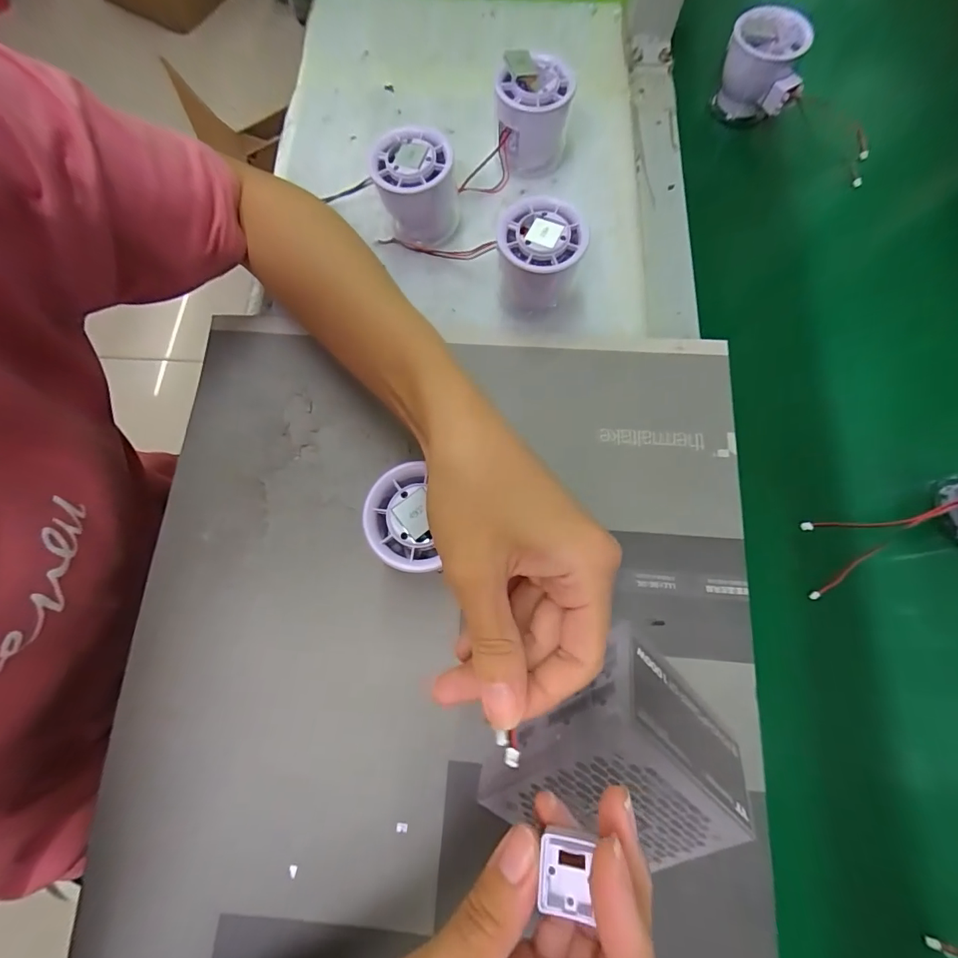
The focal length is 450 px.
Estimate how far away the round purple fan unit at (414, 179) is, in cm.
32.7
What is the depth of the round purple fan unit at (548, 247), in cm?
30.5
